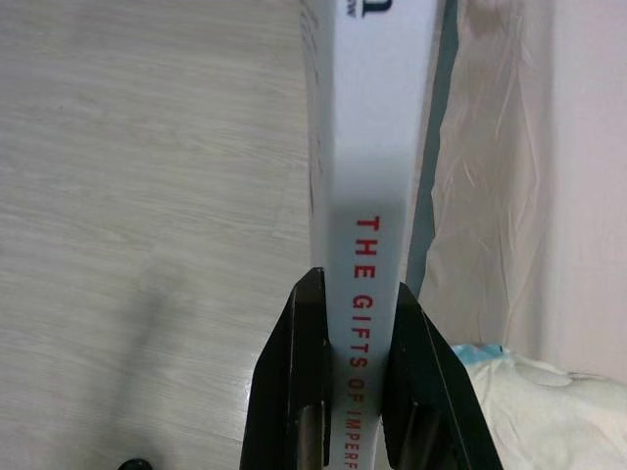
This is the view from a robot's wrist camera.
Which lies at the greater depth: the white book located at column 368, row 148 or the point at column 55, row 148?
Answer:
the point at column 55, row 148
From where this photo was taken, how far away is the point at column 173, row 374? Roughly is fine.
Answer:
about 74 cm
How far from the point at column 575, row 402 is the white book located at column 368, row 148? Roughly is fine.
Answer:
about 31 cm
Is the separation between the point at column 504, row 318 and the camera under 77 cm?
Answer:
yes
